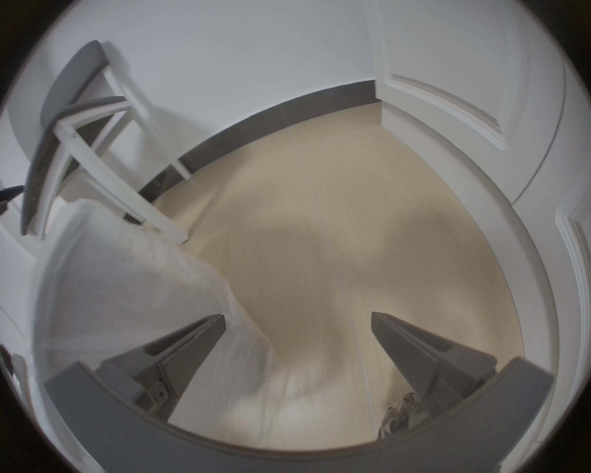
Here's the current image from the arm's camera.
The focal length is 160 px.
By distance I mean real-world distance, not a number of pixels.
The estimated distance from point (313, 349) to point (291, 355) is 32 mm.
The camera sees point (267, 151) at a depth of 477 mm.
The photo places point (256, 244) at a depth of 298 mm.
